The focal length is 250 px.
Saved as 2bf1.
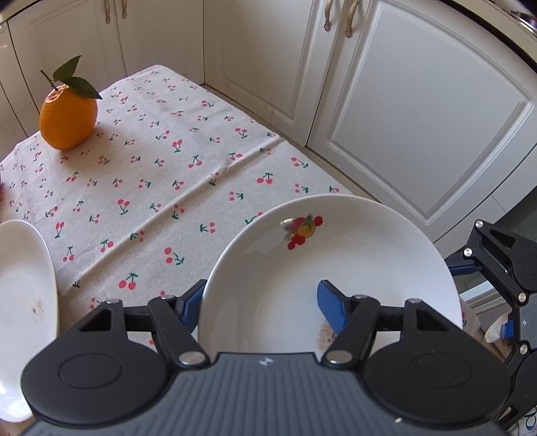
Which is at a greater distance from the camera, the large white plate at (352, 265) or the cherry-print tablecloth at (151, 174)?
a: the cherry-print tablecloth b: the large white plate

a

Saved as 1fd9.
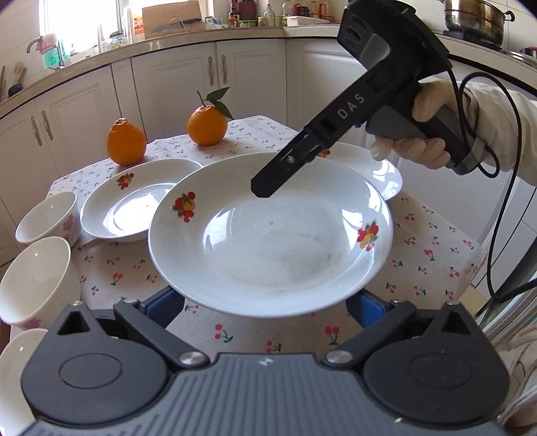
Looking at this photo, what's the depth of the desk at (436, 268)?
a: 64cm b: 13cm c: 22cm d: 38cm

c

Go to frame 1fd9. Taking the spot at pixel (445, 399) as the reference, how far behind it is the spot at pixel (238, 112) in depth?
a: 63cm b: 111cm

b

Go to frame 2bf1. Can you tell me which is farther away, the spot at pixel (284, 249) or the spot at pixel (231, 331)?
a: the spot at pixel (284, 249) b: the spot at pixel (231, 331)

a

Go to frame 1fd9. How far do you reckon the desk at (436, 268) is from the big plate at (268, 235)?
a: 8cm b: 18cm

b

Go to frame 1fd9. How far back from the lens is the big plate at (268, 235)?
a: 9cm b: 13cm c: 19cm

c

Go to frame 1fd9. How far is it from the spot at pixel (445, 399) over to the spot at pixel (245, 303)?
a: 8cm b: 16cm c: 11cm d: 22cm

c

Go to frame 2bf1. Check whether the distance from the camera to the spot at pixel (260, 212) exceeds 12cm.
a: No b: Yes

b

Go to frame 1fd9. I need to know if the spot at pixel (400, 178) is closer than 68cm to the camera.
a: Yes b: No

a

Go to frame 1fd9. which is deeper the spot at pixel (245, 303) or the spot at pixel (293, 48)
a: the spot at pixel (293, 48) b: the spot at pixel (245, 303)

a

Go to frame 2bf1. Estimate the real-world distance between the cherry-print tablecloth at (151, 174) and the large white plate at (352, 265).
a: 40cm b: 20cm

b

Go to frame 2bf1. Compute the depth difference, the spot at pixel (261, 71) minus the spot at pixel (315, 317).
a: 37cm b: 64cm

b

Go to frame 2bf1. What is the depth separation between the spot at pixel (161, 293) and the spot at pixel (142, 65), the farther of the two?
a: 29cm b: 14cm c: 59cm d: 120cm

c

